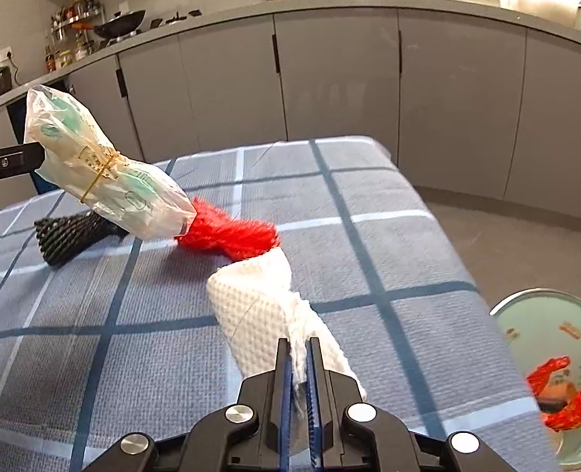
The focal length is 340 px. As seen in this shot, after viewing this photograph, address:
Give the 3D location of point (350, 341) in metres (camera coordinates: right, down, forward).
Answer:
(0.038, 0.066, 0.202)

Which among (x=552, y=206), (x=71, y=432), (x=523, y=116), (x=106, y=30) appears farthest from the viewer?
(x=106, y=30)

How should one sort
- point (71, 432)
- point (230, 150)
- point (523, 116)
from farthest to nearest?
point (523, 116)
point (230, 150)
point (71, 432)

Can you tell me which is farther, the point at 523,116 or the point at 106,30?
the point at 106,30

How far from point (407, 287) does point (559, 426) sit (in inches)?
11.23

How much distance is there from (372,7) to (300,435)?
1143mm

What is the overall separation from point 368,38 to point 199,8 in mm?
1166

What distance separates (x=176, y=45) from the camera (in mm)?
1174

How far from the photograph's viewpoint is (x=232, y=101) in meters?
1.256

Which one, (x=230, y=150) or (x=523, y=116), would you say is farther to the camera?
(x=523, y=116)

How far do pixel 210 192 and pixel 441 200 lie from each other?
1050mm

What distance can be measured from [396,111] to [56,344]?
1.136 m

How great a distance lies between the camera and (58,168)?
0.632 ft

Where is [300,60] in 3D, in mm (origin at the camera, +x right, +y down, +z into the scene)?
(34, -623, 1068)

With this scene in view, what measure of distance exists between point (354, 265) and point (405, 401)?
0.121 metres

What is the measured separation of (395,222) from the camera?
0.991ft

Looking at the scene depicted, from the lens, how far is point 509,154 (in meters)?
0.972

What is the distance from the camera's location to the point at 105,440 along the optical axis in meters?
0.152

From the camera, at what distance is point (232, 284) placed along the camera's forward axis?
0.503ft

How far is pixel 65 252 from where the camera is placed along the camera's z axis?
0.303 meters

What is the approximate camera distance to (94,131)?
0.667 ft

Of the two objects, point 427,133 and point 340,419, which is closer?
point 340,419

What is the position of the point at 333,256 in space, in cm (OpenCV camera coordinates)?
(3.5, 1.6, 27.4)
